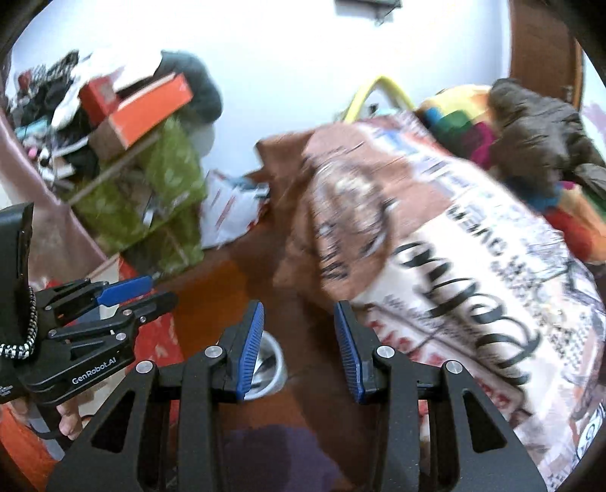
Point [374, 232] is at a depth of 14 inches.
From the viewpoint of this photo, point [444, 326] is 10 inches away.
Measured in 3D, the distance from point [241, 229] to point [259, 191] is 8 inches.
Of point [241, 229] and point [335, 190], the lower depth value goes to point [335, 190].
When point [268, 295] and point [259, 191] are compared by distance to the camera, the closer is point [268, 295].
